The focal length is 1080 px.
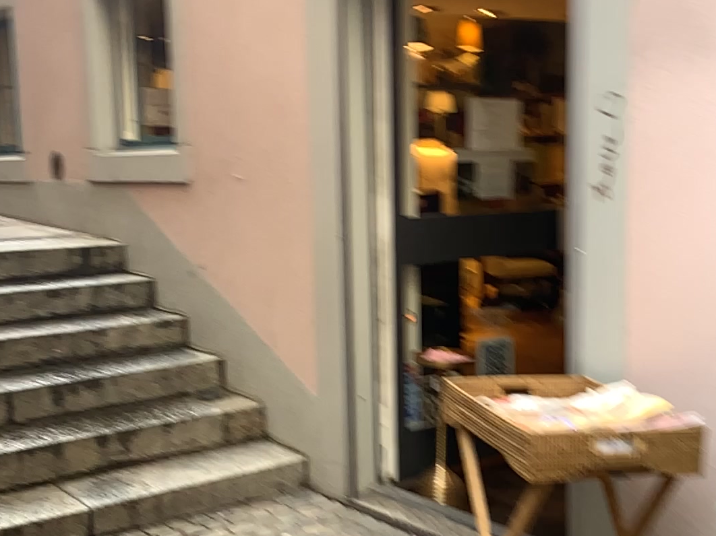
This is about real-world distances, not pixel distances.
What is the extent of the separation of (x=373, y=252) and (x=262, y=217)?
2.26 ft

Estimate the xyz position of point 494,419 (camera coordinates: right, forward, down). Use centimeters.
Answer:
(34, 265, 37)

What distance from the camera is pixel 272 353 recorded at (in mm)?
4702

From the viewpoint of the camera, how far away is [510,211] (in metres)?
4.88

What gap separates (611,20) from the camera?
10.3 feet

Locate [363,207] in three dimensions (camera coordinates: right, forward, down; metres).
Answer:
(0.02, 4.21, -0.24)

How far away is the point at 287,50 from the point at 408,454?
1.73m

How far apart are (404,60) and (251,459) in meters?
1.69

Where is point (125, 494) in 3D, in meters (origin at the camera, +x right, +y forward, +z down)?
(-0.87, 3.99, 0.85)

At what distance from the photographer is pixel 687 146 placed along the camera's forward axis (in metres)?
2.97

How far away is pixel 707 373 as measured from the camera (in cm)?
295

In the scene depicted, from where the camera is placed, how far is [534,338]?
15.4ft

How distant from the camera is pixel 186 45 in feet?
16.3

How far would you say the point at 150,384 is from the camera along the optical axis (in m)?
4.74

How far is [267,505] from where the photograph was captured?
4318 millimetres
